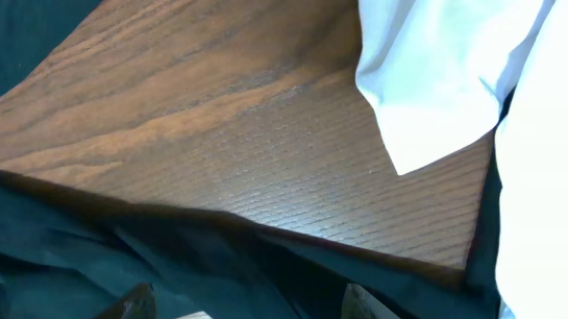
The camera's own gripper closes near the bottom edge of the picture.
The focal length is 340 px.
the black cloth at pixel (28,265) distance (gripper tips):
25.0 centimeters
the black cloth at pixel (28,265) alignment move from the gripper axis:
17.8 centimeters left and 9.8 centimeters down
